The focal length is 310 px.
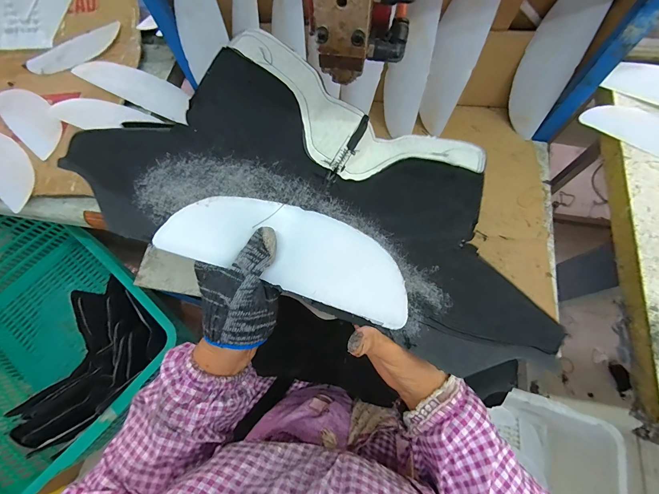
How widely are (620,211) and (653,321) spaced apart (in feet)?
0.513

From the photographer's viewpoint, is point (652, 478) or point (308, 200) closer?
point (308, 200)

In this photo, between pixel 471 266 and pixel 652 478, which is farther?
pixel 652 478

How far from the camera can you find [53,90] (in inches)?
22.70

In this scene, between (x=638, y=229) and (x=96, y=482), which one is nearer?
(x=96, y=482)

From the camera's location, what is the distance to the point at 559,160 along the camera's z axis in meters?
0.991

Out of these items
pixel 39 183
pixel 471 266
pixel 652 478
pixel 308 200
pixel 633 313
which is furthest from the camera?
pixel 652 478

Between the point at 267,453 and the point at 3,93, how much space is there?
78.7 cm

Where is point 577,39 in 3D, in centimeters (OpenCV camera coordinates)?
(34.9, -29.2, 43.8)

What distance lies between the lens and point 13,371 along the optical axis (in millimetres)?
793

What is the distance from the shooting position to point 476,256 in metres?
0.272

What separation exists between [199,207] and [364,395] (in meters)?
0.371

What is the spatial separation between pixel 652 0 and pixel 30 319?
4.475 ft

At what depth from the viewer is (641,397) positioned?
0.378 meters

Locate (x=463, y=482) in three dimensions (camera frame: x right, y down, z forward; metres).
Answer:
(0.111, 0.195, 0.258)

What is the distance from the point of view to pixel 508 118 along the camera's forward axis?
22.37 inches

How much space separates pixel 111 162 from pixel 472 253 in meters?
0.328

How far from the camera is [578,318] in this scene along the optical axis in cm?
113.6

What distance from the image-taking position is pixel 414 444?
0.285 meters

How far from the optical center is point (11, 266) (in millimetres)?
837

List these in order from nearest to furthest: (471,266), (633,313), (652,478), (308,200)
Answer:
(471,266) < (308,200) < (633,313) < (652,478)

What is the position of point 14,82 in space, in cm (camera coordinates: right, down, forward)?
(-59.9, -31.3, 59.2)

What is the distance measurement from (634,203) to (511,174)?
6.42 inches
